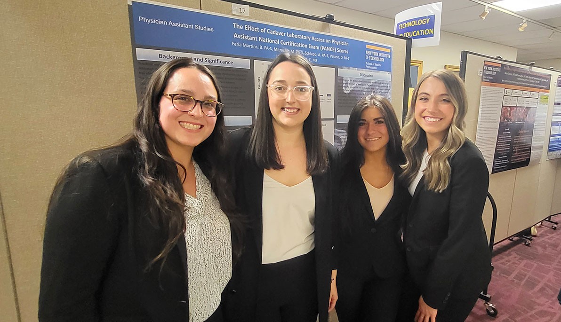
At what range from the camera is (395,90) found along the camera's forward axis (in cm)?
208

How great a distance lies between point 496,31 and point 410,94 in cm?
439

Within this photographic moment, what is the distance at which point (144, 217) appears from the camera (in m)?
0.84

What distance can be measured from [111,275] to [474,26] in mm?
6756

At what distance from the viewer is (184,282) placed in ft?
2.97

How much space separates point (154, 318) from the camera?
34.6 inches

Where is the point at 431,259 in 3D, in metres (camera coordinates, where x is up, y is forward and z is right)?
(-0.50, 1.42, 0.76)

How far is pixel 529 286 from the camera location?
2783 millimetres

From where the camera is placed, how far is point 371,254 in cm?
141

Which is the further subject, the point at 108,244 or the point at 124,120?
the point at 124,120

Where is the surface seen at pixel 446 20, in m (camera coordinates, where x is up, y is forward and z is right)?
(2.47, 4.96, 2.92)

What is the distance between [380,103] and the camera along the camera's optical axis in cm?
138

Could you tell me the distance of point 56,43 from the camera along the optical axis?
3.35 ft

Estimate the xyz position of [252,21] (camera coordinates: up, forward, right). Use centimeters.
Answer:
(71, 144, -14)

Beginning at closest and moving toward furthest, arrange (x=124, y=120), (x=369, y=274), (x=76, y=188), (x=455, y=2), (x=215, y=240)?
(x=76, y=188) < (x=215, y=240) < (x=124, y=120) < (x=369, y=274) < (x=455, y=2)

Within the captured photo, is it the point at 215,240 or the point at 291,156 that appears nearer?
the point at 215,240

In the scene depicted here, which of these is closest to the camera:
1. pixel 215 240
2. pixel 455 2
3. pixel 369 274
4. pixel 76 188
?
pixel 76 188

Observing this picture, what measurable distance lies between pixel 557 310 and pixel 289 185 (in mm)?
2938

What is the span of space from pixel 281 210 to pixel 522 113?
3316mm

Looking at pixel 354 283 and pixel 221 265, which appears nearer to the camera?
pixel 221 265

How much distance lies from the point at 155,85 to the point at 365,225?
1.12 meters

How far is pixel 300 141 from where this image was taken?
1.28 metres

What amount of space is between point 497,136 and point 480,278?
2.01m
